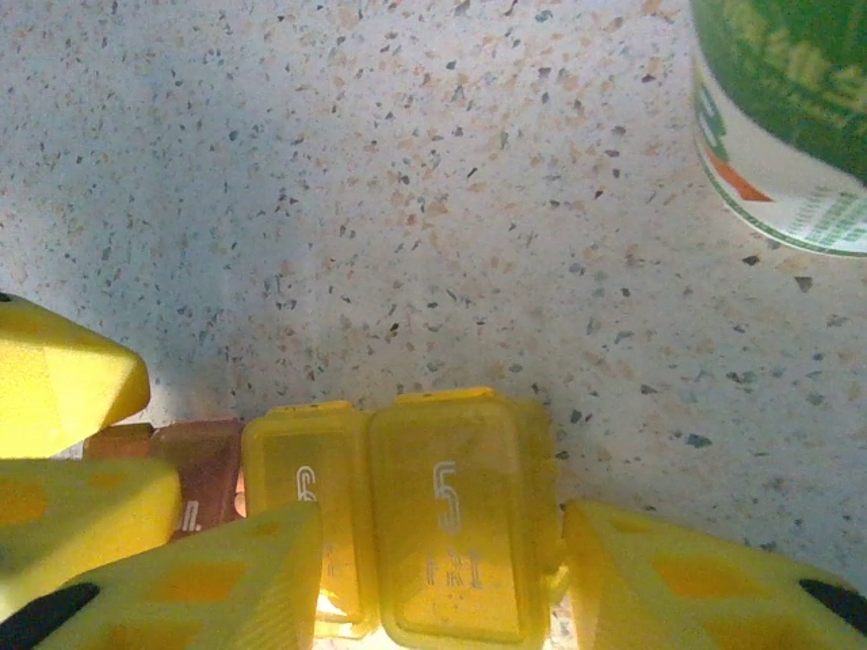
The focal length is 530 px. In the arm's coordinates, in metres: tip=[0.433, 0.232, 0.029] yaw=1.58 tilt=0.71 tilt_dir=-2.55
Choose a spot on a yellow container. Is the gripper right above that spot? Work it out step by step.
Yellow container: at (454, 535)
Going straight down, the gripper lands at: (443, 527)
Error right in the picture ≈ 0.005 m
Error up in the picture ≈ 0.001 m
Picture right, in the arm's axes = (cos(yaw), sin(yaw)) = (cos(1.58), sin(1.58)) = (-0.009, 1.000)
Picture up, in the arm's axes = (-sin(yaw), cos(yaw)) = (-1.000, -0.009)
Move = error right * picture right + error up * picture up = 0.005 * (-0.009, 1.000) + 0.001 * (-1.000, -0.009) = (-0.001, 0.005) m
Target = tip + move = (0.433, 0.232) + (-0.001, 0.005) = (0.432, 0.237) m
Length of the move = sqrt((-0.001)^2 + 0.005^2) = 0.005 m
Lined up (within 0.02 m)? 0.005 < 0.02, so yes
